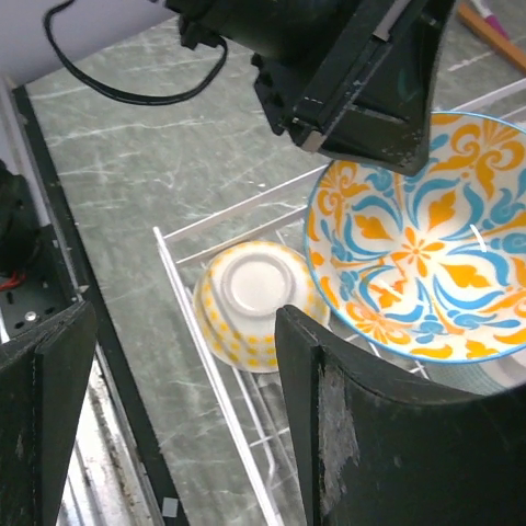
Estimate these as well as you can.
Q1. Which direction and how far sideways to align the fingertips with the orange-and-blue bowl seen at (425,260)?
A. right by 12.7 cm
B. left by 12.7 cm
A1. A

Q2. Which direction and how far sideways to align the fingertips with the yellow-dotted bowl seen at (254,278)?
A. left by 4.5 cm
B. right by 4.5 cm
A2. B

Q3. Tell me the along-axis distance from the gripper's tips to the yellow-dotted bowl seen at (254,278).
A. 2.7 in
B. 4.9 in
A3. B

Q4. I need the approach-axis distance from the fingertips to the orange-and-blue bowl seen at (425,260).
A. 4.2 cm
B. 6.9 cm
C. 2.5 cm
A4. B

